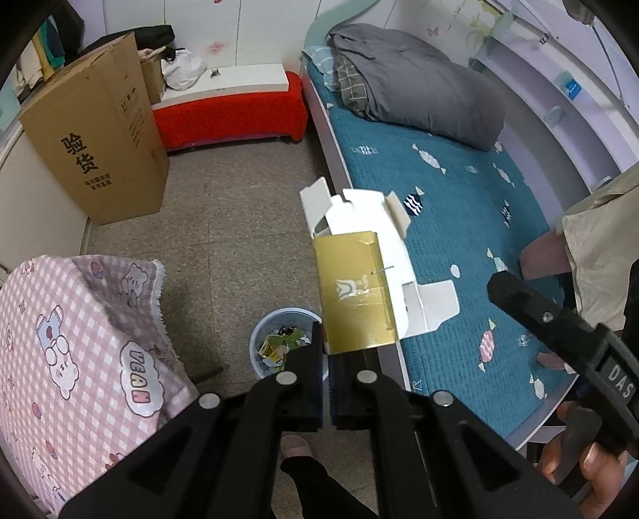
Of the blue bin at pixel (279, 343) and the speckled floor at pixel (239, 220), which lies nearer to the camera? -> The blue bin
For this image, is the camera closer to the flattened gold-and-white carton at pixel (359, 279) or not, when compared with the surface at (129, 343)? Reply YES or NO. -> YES
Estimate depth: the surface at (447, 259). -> ~67.4 cm
